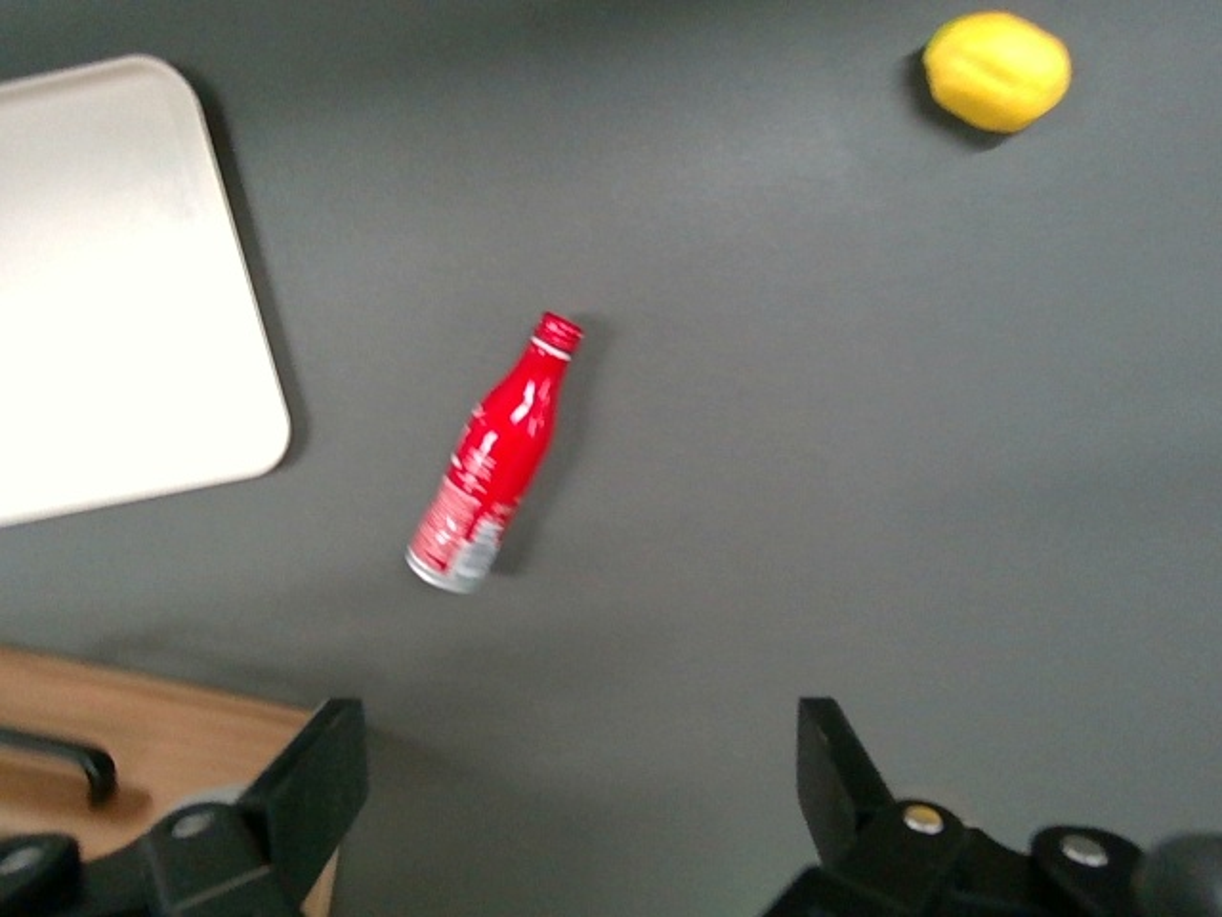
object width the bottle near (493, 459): 5.2 cm.
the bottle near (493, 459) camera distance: 45.4 cm.
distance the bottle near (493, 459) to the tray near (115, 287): 28.4 cm.
